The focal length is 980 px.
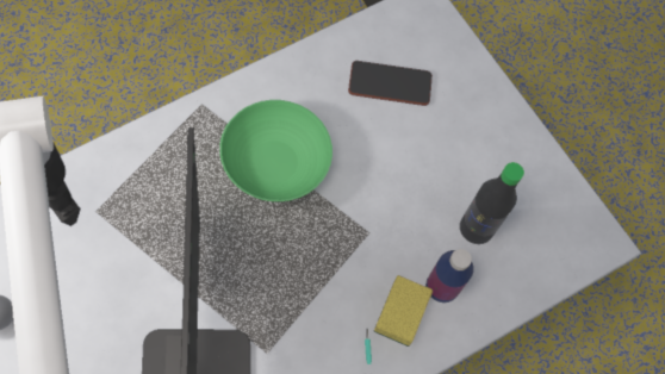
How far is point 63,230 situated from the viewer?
1592 mm

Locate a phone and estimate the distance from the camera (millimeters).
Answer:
(390, 82), 1755 millimeters

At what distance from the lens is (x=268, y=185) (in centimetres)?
165.4

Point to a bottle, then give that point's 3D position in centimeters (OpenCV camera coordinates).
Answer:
(449,275), at (17.9, 13.6, 151.4)

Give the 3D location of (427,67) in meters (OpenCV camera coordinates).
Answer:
(0.170, -0.216, 1.785)

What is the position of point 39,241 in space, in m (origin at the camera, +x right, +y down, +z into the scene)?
(-0.322, 0.060, 1.060)

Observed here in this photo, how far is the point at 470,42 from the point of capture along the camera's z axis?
181.5 centimetres

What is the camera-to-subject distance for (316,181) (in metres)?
1.631

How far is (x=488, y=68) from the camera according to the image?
1.796 metres

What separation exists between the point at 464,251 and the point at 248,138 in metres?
0.428

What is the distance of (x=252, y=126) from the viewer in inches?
66.11

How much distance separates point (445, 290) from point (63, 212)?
0.605m

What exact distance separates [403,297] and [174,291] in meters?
0.368

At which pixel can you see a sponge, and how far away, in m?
(403, 311), 1.563 m

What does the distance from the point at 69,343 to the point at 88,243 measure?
0.556ft

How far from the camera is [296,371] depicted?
1.540 m

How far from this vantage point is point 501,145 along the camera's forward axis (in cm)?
173.5
